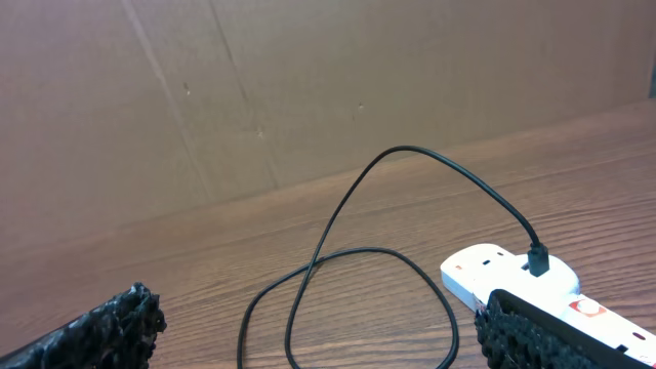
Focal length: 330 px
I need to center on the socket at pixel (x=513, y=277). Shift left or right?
Right
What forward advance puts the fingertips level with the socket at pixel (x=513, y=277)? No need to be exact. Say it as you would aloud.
Five inches
